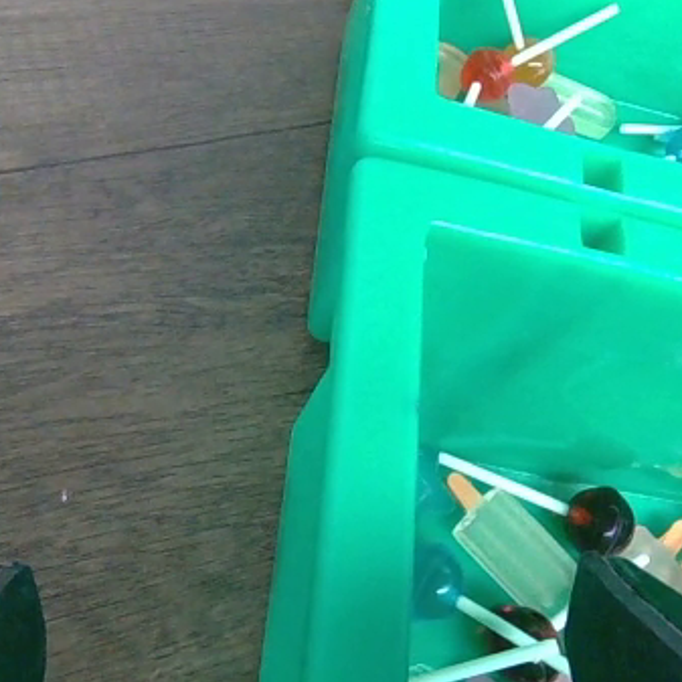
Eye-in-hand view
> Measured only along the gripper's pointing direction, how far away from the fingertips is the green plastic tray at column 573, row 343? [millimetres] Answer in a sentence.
Looking down the gripper's axis, the fingertips are behind the green plastic tray at column 573, row 343 by 38 millimetres.
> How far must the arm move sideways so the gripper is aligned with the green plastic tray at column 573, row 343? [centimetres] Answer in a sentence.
To line the gripper up with the green plastic tray at column 573, row 343, it needs to move 4.1 centimetres to the right.
